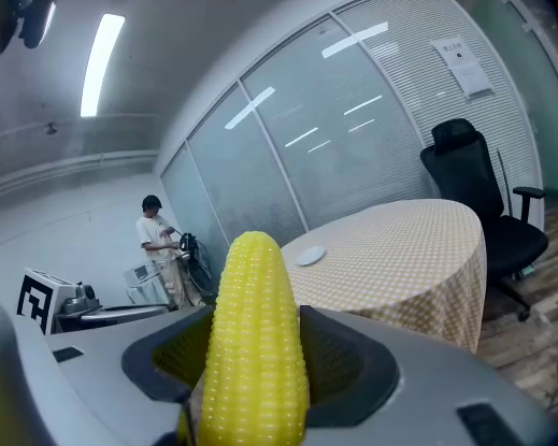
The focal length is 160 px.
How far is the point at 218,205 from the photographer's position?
190.2cm

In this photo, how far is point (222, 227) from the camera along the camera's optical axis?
1987 millimetres

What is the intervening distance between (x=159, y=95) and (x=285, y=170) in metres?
2.364

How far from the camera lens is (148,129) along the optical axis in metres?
2.127

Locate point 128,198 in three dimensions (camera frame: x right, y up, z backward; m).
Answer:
(-2.419, 0.428, -1.975)

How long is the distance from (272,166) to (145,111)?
7.969 feet

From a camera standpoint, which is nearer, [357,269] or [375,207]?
[357,269]

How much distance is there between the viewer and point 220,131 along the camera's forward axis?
5.175 feet

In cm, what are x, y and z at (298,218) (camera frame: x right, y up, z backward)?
(17.8, 4.0, -149.9)

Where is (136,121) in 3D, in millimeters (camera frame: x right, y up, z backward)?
(-2339, 1759, -1865)

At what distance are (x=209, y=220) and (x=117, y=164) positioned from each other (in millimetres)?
1813

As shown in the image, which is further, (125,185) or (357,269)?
(125,185)

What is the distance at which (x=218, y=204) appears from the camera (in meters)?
1.898

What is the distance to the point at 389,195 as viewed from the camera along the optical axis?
1106mm

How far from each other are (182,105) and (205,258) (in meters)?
2.285

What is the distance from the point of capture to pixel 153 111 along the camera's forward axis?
1873mm

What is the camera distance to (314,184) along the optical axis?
134.8 cm

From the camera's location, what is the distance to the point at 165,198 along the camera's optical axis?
94.94 inches

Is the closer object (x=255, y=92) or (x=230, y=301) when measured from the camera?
(x=230, y=301)

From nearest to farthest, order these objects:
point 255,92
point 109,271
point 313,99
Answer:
1. point 313,99
2. point 255,92
3. point 109,271

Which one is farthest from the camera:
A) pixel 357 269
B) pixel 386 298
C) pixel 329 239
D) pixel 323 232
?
pixel 323 232

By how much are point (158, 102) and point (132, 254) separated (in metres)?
2.429

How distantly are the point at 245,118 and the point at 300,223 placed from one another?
1143mm
